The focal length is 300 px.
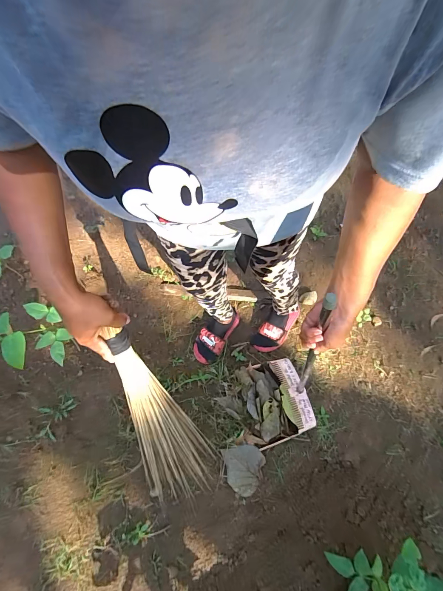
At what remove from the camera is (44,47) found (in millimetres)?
165

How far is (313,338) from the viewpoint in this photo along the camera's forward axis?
538mm

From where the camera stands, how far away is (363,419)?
3.750 ft

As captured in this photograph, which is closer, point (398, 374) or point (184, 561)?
point (184, 561)

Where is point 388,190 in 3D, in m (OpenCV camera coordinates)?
(0.203, -0.128, 0.364)

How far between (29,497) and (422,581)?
3.552ft

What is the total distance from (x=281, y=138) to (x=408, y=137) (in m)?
0.121

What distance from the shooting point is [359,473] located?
103.8cm

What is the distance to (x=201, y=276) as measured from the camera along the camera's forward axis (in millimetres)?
755

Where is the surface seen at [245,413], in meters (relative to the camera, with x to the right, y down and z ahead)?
(0.084, 0.420, 1.065)

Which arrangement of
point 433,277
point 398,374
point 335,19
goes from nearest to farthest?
1. point 335,19
2. point 398,374
3. point 433,277

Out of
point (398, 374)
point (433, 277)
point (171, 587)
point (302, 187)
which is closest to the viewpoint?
point (302, 187)

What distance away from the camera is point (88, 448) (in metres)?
1.026

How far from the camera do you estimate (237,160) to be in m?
0.236

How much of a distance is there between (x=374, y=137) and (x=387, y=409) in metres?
1.173

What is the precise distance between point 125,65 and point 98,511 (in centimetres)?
117.8

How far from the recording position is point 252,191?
10.47 inches

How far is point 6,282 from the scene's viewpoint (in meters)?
1.209

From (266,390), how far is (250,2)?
1015mm

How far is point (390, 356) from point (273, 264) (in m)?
0.906

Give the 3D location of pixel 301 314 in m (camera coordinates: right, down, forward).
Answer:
(0.356, 0.085, 1.337)

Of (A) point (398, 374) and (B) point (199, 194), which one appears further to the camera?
(A) point (398, 374)
